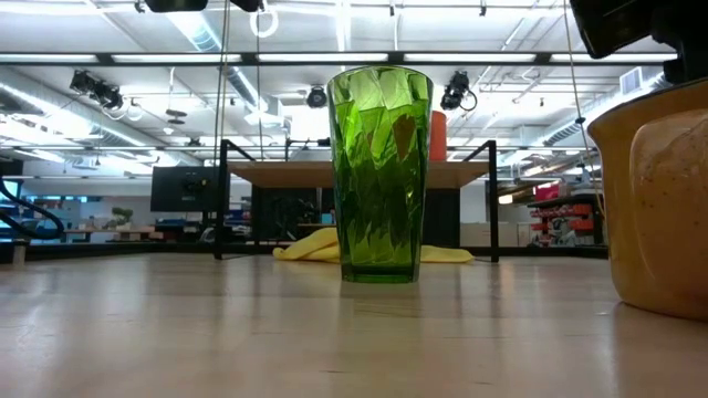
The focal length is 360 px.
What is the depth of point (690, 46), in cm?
21.1
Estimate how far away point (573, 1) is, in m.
0.263
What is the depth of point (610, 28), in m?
0.268
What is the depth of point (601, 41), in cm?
28.0
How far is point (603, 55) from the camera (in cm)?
29.1
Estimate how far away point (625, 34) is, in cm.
27.4
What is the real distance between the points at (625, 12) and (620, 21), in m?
0.008
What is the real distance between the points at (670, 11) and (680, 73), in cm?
6.3
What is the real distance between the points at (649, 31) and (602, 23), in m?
0.041
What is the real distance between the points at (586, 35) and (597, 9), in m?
0.021
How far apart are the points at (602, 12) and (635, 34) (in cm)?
4.2
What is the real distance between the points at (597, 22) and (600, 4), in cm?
1.2
